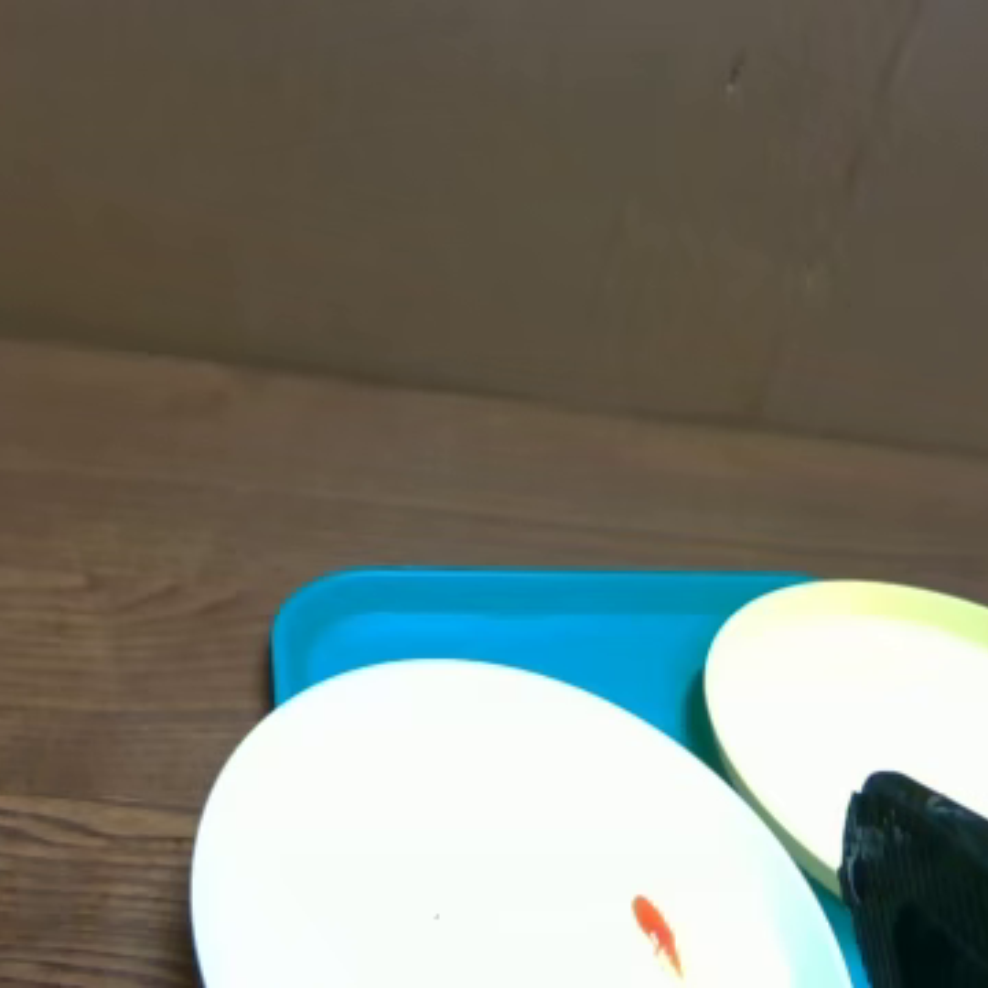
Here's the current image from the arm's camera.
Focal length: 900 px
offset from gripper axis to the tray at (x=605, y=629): right 8.7 centimetres, then down 15.9 centimetres
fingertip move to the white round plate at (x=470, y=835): right 1.9 centimetres, then down 14.8 centimetres, then forward 13.5 centimetres
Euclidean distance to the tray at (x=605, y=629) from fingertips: 32.0 centimetres
